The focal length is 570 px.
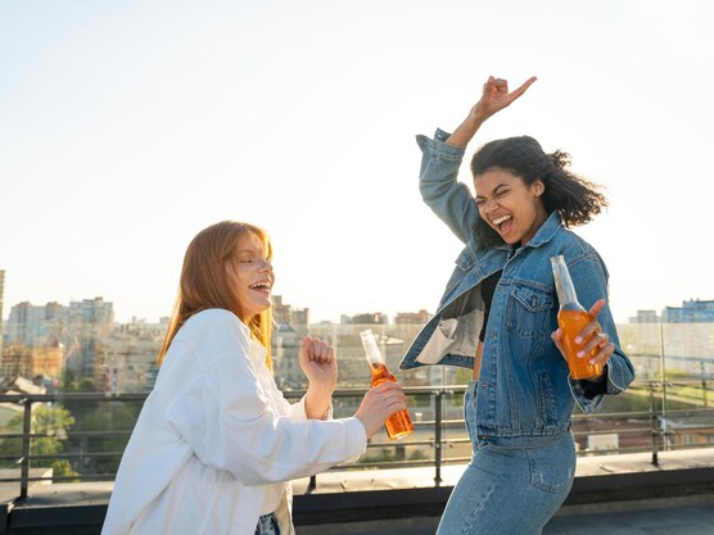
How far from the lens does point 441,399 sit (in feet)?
14.9

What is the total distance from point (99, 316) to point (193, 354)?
24.0 m

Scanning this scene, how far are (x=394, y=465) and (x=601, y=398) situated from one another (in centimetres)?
362

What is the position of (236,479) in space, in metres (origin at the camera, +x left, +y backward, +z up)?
(0.25, -1.16, -0.43)

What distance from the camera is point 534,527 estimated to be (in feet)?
4.44

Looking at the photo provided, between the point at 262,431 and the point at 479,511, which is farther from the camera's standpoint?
the point at 479,511

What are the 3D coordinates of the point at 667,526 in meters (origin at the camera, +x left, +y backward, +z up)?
(-2.20, -4.00, -1.84)

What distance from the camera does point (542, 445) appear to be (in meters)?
1.34

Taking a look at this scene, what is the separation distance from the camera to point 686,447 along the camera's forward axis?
5.48 meters

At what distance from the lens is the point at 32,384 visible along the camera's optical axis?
2688 cm

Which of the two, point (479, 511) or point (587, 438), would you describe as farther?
point (587, 438)

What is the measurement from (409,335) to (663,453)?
2885 mm

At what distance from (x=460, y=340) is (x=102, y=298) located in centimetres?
2469

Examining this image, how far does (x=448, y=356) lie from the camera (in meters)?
1.79

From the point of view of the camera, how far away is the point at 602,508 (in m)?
4.33

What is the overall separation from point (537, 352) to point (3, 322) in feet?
80.8

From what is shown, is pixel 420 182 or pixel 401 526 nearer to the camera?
pixel 420 182

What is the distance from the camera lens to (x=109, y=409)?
6069 mm

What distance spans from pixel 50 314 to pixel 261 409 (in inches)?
900

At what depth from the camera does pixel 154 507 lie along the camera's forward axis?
1.11 meters

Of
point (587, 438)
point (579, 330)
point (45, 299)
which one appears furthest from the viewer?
point (45, 299)

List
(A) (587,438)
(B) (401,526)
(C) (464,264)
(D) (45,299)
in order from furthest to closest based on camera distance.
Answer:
(D) (45,299) → (A) (587,438) → (B) (401,526) → (C) (464,264)

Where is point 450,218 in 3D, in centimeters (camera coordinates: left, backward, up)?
(-29, -175, 15)
